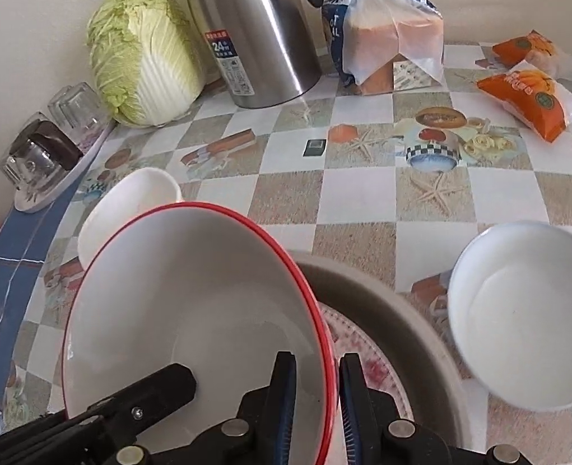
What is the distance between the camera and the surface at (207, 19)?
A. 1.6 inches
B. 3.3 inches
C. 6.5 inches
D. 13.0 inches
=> D
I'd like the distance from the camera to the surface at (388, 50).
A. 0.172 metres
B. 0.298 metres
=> B
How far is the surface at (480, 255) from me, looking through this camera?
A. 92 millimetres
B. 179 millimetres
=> B
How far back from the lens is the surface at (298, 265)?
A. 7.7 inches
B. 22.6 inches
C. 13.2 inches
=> A
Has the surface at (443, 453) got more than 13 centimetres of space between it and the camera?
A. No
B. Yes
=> A
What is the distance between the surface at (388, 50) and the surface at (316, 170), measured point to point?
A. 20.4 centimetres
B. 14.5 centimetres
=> B
